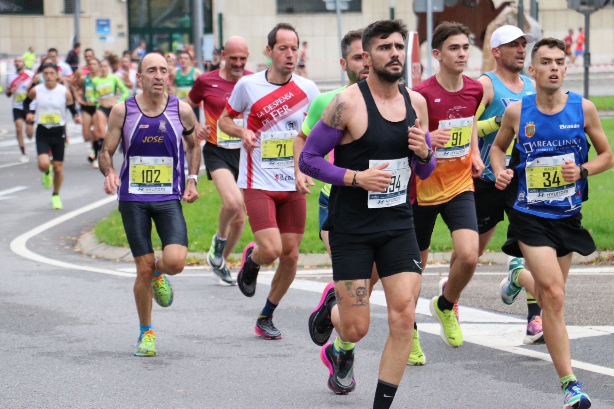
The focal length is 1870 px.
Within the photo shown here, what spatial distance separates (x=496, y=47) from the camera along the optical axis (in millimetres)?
13719

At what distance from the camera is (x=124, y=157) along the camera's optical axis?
13672 millimetres

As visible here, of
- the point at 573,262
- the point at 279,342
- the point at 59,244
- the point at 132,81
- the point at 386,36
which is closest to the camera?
the point at 386,36

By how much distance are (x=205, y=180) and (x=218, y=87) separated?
15.4m

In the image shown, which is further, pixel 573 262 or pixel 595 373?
pixel 573 262

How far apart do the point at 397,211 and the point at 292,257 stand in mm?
4308

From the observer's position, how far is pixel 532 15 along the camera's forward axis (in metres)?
36.0

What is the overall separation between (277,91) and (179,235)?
172 centimetres

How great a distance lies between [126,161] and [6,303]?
379 centimetres

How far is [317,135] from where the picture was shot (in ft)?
32.6

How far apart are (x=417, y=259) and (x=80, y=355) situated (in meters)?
4.01

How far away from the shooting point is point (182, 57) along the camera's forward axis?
1468 inches

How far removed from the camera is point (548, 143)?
1113 cm

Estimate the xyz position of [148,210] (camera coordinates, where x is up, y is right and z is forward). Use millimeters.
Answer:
(-45, -1142, 13484)

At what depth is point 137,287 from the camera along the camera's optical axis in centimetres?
1331

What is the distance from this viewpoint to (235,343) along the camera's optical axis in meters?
13.9

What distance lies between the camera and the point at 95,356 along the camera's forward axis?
1316 cm

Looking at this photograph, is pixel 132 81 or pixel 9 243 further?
pixel 132 81

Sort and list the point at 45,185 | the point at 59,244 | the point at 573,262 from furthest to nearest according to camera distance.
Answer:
the point at 45,185 → the point at 59,244 → the point at 573,262

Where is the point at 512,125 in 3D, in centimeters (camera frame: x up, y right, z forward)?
(49, 127, 1157)

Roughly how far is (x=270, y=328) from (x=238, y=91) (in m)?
1.89

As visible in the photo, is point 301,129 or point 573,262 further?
point 573,262

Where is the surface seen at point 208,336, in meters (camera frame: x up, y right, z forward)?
(-1.02, -0.76, 14.41)
